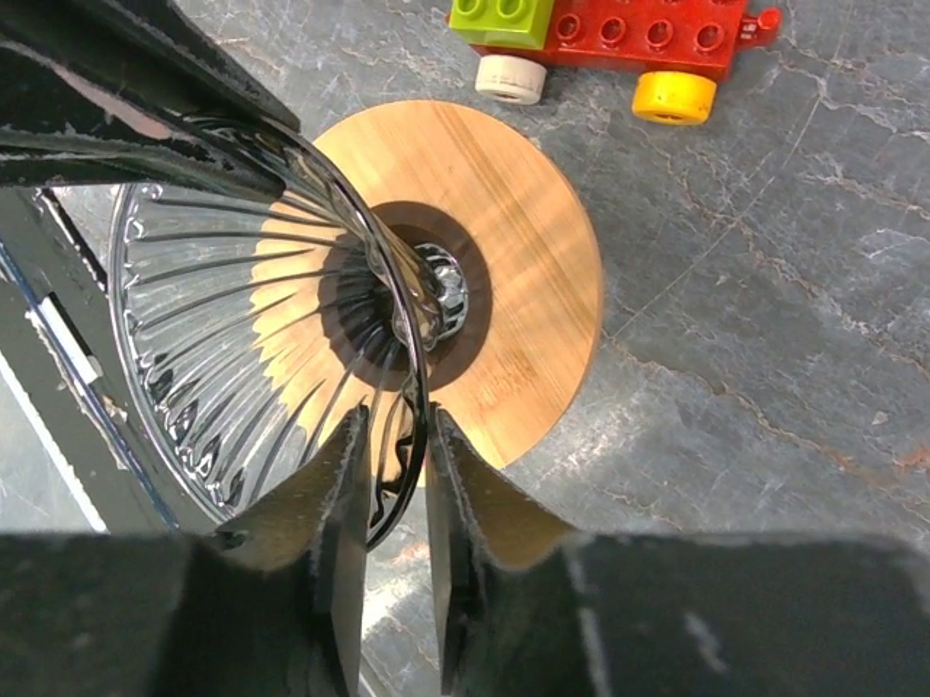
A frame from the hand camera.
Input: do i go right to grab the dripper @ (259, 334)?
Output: no
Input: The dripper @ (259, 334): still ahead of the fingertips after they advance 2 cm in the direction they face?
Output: yes
